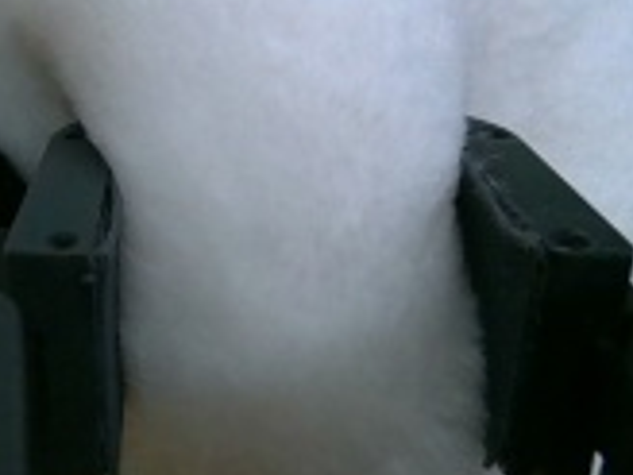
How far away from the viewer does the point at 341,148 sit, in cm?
8.0 centimeters.

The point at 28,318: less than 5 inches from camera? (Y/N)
Y.

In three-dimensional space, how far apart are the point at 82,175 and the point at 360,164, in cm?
2.8 centimeters.

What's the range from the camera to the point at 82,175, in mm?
83 millimeters.

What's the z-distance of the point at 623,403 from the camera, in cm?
7.9 centimeters.

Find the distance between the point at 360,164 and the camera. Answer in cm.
8.1 centimeters.

